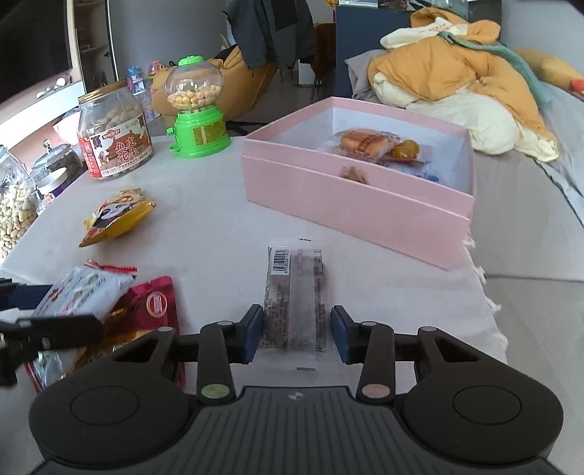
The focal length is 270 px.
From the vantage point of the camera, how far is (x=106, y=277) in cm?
13.4

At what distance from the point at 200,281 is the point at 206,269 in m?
0.013

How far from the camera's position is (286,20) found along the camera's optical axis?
0.983 metres

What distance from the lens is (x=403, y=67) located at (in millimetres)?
711

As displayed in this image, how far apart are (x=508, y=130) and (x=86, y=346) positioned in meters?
0.851

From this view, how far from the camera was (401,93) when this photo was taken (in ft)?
2.526

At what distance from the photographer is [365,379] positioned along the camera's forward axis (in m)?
0.062

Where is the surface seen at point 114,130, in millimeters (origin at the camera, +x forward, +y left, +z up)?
(297, 257, 165)

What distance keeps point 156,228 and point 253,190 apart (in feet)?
0.340

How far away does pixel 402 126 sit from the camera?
0.314 m

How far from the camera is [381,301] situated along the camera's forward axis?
176 mm

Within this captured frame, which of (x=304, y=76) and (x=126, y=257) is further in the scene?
(x=304, y=76)

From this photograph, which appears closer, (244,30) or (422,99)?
(422,99)

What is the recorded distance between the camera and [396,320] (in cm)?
16.4

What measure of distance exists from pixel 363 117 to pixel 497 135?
448 mm

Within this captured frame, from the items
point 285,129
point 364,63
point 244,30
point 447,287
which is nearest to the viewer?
point 447,287

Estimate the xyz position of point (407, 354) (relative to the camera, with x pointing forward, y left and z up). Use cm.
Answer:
(8.4, -3.9, -3.7)

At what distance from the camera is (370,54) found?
1.046 m

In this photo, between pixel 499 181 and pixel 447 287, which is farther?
pixel 499 181

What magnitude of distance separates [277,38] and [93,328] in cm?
137.0

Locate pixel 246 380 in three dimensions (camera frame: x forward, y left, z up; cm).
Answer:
(13.1, 2.6, -7.1)

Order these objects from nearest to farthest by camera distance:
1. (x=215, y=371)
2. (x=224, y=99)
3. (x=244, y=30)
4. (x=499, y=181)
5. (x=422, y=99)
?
(x=215, y=371) < (x=499, y=181) < (x=422, y=99) < (x=244, y=30) < (x=224, y=99)

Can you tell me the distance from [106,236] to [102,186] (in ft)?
0.595
